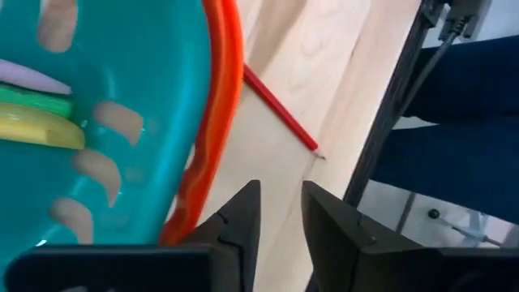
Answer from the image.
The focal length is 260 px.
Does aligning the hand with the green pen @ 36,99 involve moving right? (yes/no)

no

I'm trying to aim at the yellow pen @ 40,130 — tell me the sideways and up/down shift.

11.1 centimetres to the left and 2.2 centimetres up to line up with the yellow pen @ 40,130.

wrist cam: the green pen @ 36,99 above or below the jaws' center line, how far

Target offset 3.5 centimetres up.

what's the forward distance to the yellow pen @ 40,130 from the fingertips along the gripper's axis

It's 1.8 centimetres.

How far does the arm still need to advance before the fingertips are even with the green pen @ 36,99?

2.5 centimetres.

